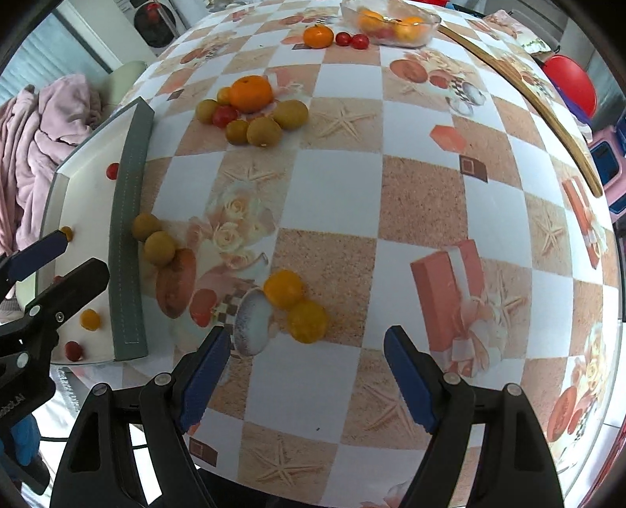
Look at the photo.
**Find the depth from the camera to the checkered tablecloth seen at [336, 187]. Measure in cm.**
That's 15.9 centimetres.

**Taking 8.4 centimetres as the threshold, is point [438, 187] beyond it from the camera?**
Yep.

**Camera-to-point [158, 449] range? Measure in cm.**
Approximately 3.6 centimetres.

